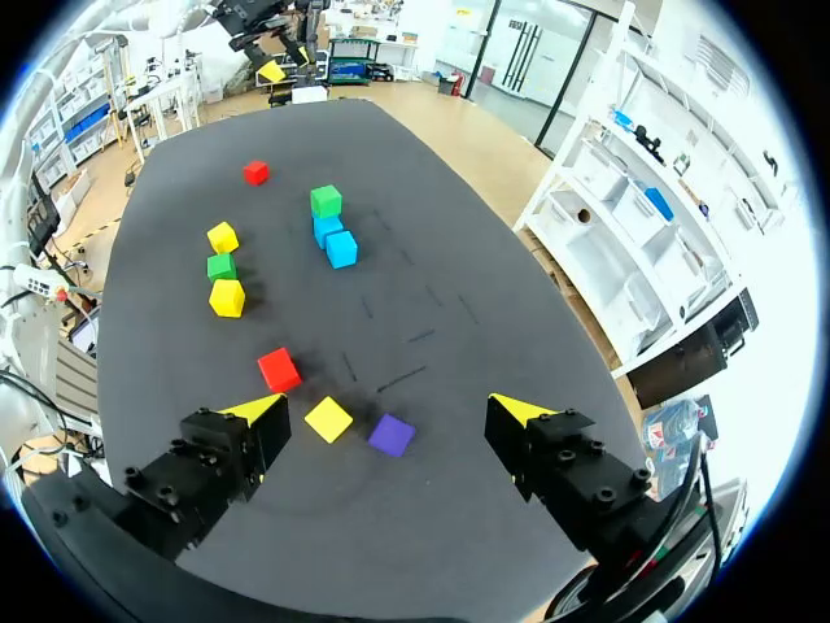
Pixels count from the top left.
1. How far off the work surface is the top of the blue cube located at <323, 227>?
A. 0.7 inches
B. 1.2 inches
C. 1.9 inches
B.
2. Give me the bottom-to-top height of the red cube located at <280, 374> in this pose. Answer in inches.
1.1 inches
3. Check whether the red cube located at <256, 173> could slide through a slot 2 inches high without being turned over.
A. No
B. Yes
B.
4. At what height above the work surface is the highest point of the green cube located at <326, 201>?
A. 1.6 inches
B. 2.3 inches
B.
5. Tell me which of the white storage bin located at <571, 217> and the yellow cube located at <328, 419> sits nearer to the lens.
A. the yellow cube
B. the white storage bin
A.
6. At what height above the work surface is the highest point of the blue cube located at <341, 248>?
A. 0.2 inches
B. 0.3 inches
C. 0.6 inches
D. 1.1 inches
D.
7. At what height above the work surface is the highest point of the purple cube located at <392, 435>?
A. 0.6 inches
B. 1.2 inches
B.
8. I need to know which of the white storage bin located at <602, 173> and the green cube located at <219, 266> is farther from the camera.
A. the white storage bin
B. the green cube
A.
